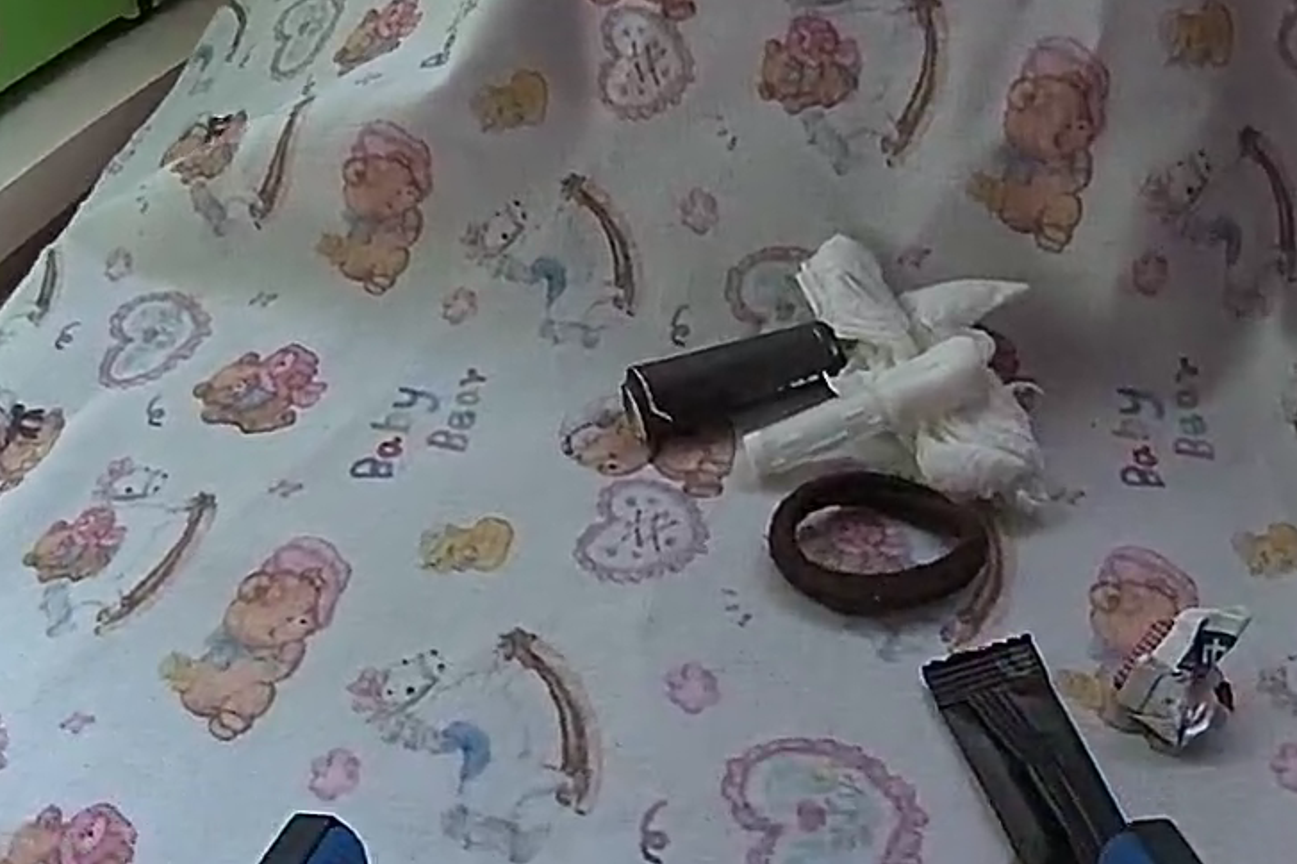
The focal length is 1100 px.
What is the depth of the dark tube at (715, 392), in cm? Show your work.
True size ≈ 5.1 cm
Opposite edges: (626, 415), (845, 359)
Size in the image = sqrt((845 - 626)^2 + (415 - 359)^2) = 226 px
Distance from the camera = focal length * true size / size in the image = 1100 * 5.1 / 226 = 24.8 cm
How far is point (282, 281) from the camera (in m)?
0.27
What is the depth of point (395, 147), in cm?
25.4
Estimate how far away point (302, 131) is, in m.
0.26
